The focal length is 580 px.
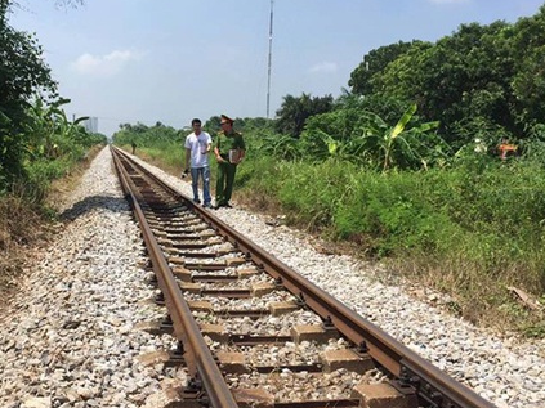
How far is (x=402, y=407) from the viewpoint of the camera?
336 centimetres

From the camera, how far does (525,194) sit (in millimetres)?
7153

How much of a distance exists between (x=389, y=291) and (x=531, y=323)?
1.42 m

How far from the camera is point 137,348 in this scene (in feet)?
13.3

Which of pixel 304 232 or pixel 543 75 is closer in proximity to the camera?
pixel 304 232

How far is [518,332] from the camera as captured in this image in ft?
16.5

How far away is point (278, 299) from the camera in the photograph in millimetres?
5527

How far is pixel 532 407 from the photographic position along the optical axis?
3.63m

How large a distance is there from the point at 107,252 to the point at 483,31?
3355 cm

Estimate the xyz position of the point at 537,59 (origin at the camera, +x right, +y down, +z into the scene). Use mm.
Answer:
(11088, -6077, 25226)

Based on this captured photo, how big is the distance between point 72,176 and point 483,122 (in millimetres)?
15144

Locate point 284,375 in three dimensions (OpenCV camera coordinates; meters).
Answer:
(0.07, 1.13, 3.83)

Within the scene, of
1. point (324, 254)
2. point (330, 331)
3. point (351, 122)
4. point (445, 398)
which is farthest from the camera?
point (351, 122)

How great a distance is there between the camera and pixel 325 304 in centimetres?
498

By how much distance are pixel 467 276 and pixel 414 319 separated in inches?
48.0

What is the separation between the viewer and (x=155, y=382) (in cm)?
350

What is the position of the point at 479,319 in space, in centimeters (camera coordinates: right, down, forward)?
(182, 102, 530)

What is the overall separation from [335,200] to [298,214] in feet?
3.37

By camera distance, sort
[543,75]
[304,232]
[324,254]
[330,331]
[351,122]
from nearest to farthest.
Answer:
[330,331] < [324,254] < [304,232] < [351,122] < [543,75]

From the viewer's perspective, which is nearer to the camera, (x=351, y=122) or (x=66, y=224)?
(x=66, y=224)

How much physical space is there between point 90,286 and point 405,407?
3.52 m

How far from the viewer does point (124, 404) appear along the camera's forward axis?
3248mm

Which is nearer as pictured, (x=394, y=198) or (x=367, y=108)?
(x=394, y=198)
